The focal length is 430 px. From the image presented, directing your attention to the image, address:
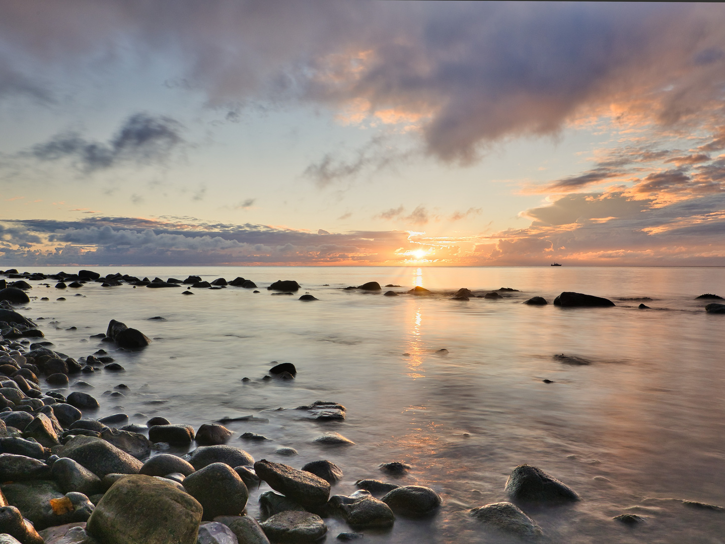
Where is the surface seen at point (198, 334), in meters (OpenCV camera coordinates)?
(-6.05, 2.32, 15.86)

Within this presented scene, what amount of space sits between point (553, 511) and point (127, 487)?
141 inches

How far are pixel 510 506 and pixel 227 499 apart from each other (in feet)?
7.98

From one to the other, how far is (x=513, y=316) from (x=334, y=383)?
16.4 m

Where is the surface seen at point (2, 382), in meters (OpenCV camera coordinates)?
(-5.20, 1.61, 6.22)

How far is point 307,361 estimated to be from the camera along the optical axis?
11.3 m

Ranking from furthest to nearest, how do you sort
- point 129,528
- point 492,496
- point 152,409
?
1. point 152,409
2. point 492,496
3. point 129,528

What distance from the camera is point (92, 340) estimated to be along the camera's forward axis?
43.8ft

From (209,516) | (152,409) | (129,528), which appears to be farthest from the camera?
(152,409)

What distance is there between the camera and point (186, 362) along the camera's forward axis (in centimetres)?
1085

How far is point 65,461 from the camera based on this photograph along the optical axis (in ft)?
11.8

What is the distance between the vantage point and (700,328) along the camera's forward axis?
62.7 ft

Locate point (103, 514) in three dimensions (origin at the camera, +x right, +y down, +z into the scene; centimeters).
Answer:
(-165, 156, 275)

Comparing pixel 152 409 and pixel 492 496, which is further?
pixel 152 409

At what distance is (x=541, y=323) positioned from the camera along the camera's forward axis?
20.1 m

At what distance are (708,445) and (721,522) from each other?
2484 mm

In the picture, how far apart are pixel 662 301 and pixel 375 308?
21.4m

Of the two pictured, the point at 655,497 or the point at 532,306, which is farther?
the point at 532,306

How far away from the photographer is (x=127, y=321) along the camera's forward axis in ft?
61.4

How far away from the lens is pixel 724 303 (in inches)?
1140

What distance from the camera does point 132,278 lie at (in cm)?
5995

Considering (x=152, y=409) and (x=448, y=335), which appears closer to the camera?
(x=152, y=409)

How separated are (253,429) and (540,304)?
26622 mm
